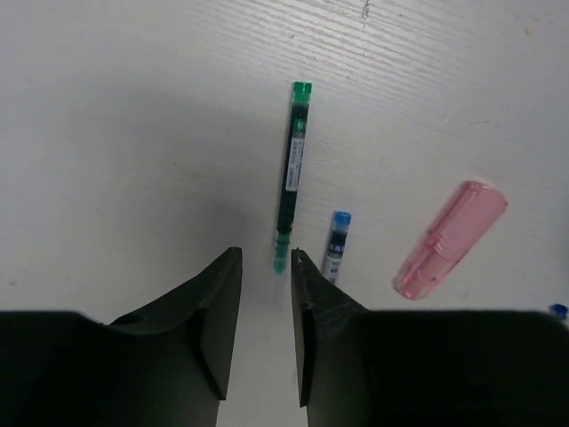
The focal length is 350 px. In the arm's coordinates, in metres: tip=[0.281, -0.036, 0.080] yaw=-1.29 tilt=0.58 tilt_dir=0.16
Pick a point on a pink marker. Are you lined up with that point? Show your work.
Pink marker: at (475, 206)
Going straight down, the gripper lands at: (261, 211)
Error right in the image ≈ 0.126 m
Error up in the image ≈ 0.004 m
Image right, in the arm's axes = (cos(yaw), sin(yaw)) = (cos(-1.29), sin(-1.29)) = (0.277, -0.961)
Image up, in the arm's axes = (-sin(yaw), cos(yaw)) = (0.961, 0.277)
Move = error right * image right + error up * image up = 0.126 * (0.277, -0.961) + 0.004 * (0.961, 0.277) = (0.039, -0.120) m
New position = tip + move = (0.281, -0.036) + (0.039, -0.120) = (0.320, -0.156) m
Length of the move = sqrt(0.039^2 + (-0.120)^2) = 0.126 m
Lined up (within 0.02 m)? 0.126 >= 0.02, so no
